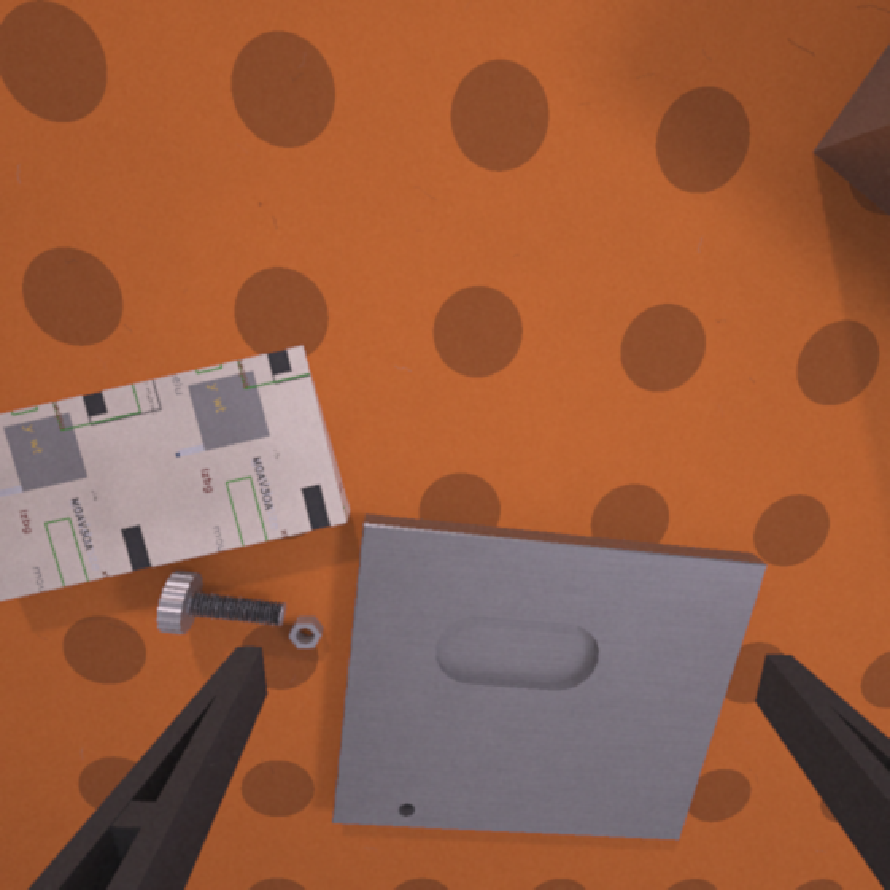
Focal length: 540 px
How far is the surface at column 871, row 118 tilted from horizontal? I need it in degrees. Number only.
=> 90
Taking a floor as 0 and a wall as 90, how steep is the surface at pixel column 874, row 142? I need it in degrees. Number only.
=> 90
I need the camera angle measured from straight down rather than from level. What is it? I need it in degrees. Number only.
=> 16
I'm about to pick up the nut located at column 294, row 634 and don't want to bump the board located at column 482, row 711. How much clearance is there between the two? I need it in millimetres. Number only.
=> 10
